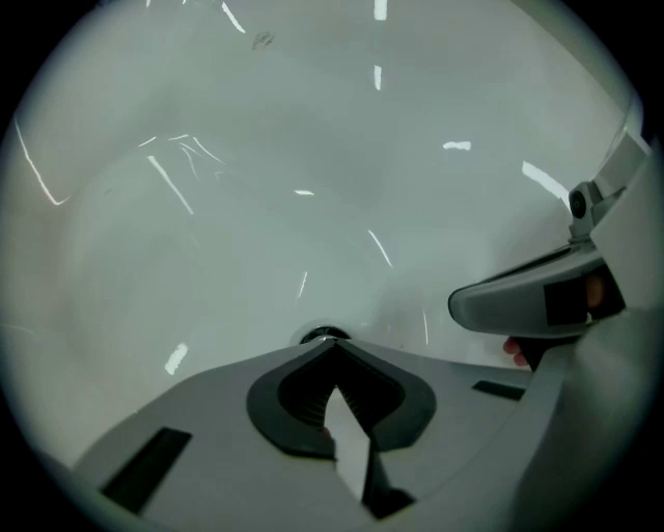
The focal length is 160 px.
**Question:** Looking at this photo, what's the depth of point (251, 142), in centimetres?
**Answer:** roughly 18.9 cm

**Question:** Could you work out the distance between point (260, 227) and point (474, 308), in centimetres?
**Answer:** roughly 21.0 cm

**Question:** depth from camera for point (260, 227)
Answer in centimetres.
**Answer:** roughly 17.7 cm

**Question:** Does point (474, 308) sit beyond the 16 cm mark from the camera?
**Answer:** nope

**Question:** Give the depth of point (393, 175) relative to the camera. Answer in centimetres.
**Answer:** roughly 17.3 cm

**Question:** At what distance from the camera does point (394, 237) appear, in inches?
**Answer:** roughly 7.1 in

